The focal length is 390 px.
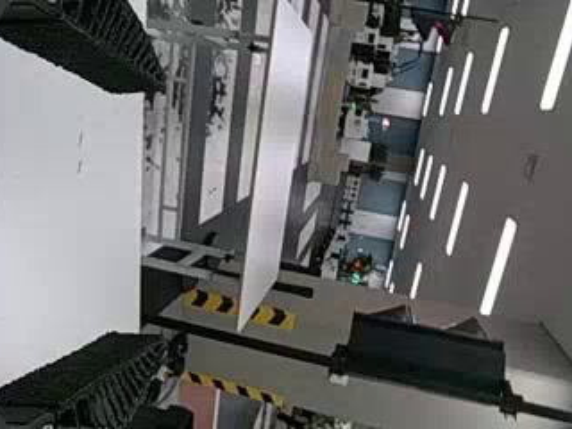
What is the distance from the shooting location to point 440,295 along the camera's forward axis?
6122 mm

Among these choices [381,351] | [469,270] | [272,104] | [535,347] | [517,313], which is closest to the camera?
[272,104]

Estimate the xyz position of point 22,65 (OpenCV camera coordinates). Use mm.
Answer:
(-277, -158, 425)

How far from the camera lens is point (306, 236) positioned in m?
7.786

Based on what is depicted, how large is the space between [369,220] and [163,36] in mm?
11356

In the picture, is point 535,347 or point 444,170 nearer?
point 535,347

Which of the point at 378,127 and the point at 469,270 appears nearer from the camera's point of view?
the point at 469,270

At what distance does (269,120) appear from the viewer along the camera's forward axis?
1.334 m

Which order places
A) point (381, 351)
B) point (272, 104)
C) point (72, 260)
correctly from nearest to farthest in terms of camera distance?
point (72, 260)
point (272, 104)
point (381, 351)

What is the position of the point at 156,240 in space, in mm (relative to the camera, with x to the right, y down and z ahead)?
(-648, 130, 2002)

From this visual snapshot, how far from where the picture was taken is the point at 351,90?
9.063 metres

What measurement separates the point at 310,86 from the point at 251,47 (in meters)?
3.930

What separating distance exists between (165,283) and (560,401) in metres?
2.604

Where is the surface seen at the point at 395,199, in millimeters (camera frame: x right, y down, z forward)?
(3547, -493, 12261)

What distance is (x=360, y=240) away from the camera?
12714 millimetres

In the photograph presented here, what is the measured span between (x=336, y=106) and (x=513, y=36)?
2.835 meters

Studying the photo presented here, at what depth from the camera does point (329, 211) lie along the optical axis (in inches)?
443.99

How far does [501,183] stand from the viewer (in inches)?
175.65

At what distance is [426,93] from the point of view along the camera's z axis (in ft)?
37.219

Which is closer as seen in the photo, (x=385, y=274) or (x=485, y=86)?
(x=485, y=86)

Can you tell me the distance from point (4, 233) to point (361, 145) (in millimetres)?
10036

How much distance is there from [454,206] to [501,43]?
8.401 feet

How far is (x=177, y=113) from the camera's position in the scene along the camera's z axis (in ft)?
7.112
